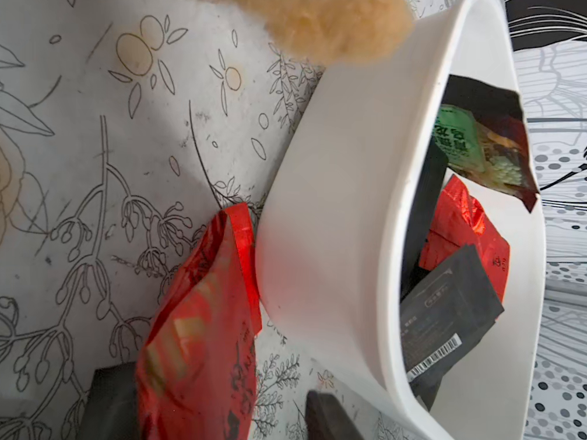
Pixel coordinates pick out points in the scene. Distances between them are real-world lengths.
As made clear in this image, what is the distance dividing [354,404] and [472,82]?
17.5 centimetres

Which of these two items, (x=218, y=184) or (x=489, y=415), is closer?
(x=218, y=184)

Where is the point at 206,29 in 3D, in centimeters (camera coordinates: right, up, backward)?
(-3.1, 6.4, -13.3)

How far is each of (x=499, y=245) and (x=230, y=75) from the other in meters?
0.204

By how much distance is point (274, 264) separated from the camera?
146 mm

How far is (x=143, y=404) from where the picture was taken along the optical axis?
0.230ft

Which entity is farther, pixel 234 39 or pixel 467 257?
pixel 467 257

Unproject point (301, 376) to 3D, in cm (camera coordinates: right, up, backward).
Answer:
(0.2, -7.0, -19.8)

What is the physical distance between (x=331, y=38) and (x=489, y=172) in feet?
0.483

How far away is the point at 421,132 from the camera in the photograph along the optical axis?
12.0 centimetres

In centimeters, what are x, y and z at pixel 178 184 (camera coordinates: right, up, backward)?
(-4.0, 1.1, -12.9)

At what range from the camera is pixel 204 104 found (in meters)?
0.135

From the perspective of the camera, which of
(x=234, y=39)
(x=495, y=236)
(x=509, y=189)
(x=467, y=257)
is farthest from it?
(x=495, y=236)

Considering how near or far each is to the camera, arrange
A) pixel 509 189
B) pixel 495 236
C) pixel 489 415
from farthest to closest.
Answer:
pixel 489 415, pixel 495 236, pixel 509 189

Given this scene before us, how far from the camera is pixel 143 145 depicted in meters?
0.117

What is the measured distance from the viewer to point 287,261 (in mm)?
142

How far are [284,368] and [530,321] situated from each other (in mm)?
206

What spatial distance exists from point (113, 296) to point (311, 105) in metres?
0.109

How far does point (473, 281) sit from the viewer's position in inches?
8.49

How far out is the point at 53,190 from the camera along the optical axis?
0.316ft

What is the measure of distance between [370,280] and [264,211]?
0.184ft

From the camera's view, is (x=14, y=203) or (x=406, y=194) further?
(x=406, y=194)

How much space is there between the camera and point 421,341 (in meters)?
0.212
